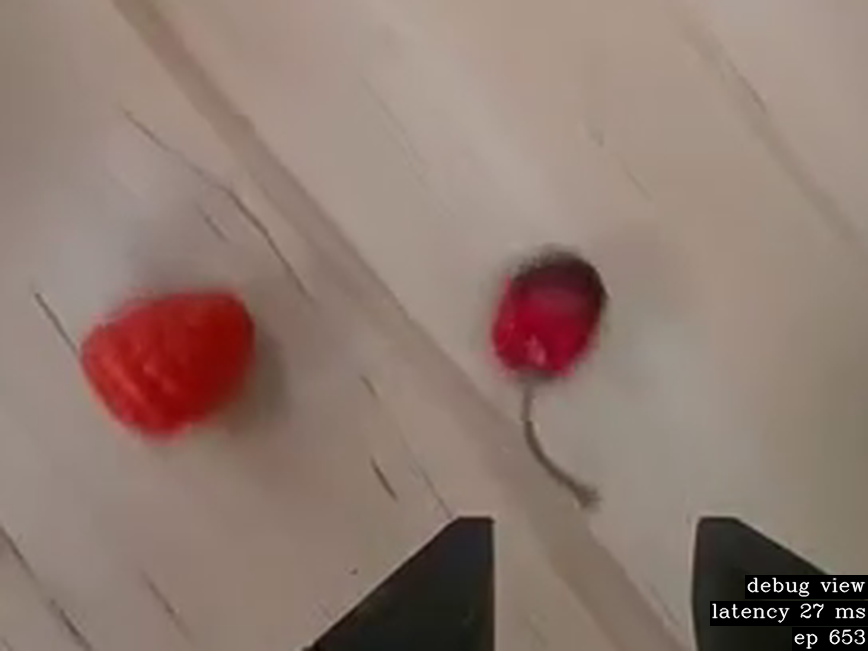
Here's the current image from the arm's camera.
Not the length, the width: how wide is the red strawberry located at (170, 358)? Close to 1.1 in.
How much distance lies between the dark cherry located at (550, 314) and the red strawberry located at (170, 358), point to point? It comes to 2.5 in.
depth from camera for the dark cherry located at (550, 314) The camera is 7.1 in from the dark cherry located at (550, 314).
